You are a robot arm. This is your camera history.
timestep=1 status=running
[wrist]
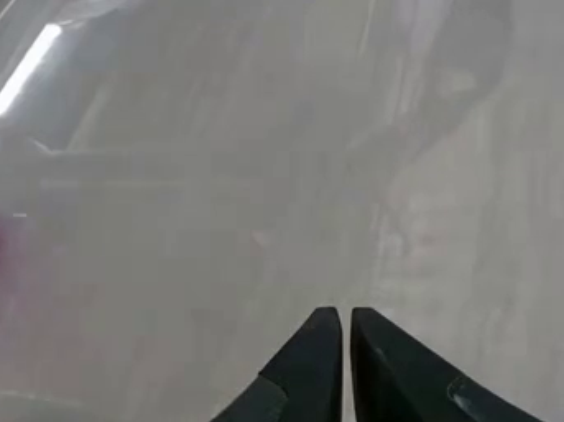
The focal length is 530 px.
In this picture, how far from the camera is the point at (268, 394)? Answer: 6.8 cm.
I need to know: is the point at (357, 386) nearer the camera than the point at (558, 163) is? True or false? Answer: True.
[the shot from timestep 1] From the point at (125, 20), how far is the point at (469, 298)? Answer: 23.4 cm.
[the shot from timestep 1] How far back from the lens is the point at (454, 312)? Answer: 14.6 cm.
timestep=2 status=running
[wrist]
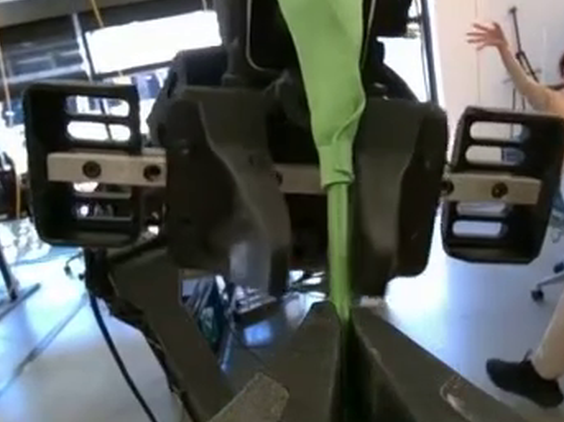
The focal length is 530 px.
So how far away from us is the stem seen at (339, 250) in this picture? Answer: 10.9 cm.
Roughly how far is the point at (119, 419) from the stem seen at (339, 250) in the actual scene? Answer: 270.1 cm.
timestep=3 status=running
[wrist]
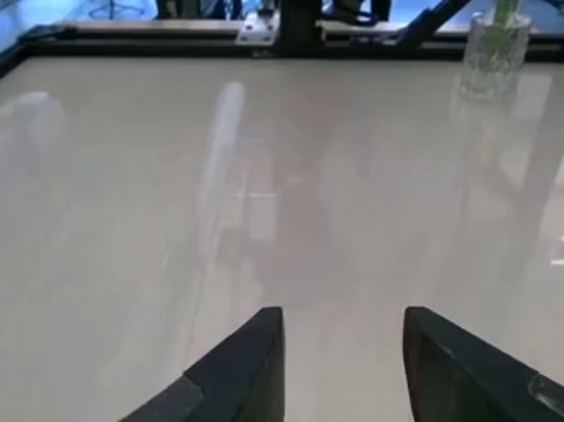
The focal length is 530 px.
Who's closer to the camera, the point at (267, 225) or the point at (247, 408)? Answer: The point at (247, 408).
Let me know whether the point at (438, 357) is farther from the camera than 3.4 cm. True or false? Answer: True.
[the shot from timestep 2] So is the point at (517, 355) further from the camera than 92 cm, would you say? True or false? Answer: True.
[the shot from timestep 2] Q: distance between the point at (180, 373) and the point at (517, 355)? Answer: 215.5 cm.
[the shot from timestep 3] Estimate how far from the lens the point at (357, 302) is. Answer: 33.2 cm.
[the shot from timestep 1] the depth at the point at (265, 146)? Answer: 20.5 cm.
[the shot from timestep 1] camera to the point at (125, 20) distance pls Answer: 29.0 cm.
